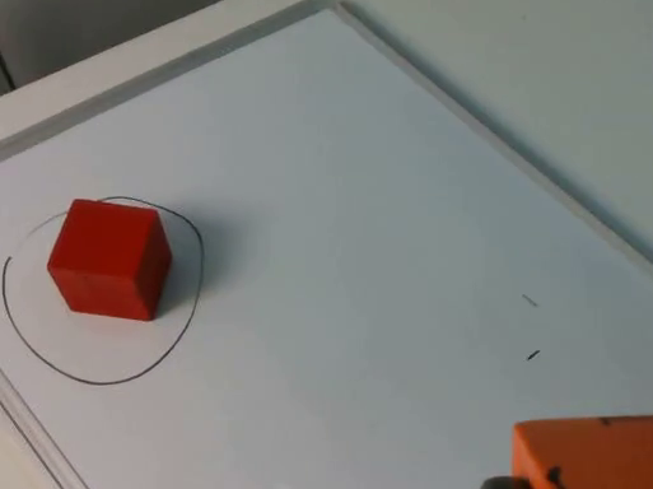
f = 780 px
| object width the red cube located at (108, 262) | 6.8 cm |
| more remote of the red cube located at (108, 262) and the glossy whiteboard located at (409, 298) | the glossy whiteboard |
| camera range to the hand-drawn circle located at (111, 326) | 48.0 cm |
